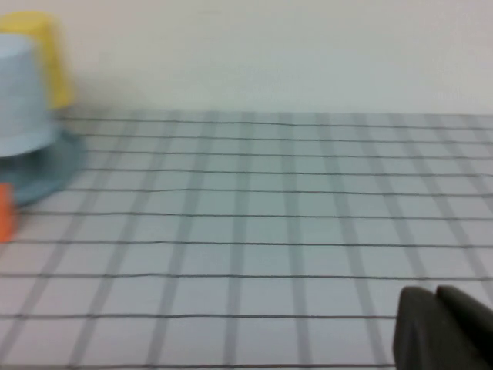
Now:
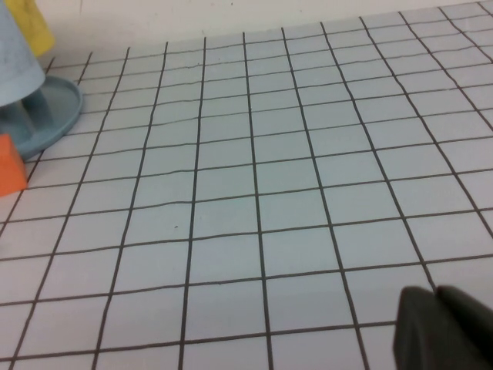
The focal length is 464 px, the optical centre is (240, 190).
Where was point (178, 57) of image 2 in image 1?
[185, 126]
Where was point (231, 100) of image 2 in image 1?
[231, 177]
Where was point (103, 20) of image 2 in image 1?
[119, 81]
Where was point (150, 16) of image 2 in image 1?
[165, 84]
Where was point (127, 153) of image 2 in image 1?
[120, 216]
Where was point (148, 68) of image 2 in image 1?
[154, 133]
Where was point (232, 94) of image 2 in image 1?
[233, 171]
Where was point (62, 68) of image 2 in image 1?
[70, 121]
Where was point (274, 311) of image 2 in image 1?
out of view
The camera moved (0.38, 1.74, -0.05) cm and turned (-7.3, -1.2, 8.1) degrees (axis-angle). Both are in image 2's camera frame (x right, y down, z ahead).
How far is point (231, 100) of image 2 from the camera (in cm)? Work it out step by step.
In image 1: (231, 177)
Lens distortion: small
With the camera's turn undone = (231, 177) rotated by (7.3, 1.2, -8.1) degrees = (235, 118)
Disparity in y = 118 − 100 = 18 px
Pixels from centre = 118 − 190 = -72 px
Depth = (focal length × move down − pixels from centre × move ahead) / disparity = (464 × 1.74 − (-72) × (-0.05)) / 18 = (807.36 − 3.6) / 18 = 803.76 / 18 = 44.7 cm
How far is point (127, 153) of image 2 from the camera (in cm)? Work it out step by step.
In image 1: (120, 216)
Lens distortion: small
With the camera's turn undone = (120, 216) rotated by (7.3, 1.2, -8.1) degrees = (131, 173)
Disparity in y = 173 − 153 = 20 px
Pixels from centre = 173 − 190 = -17 px
Depth = (focal length × move down − pixels from centre × move ahead) / disparity = (464 × 1.74 − (-17) × (-0.05)) / 20 = (807.36 − 0.85) / 20 = 806.51 / 20 = 40.3 cm
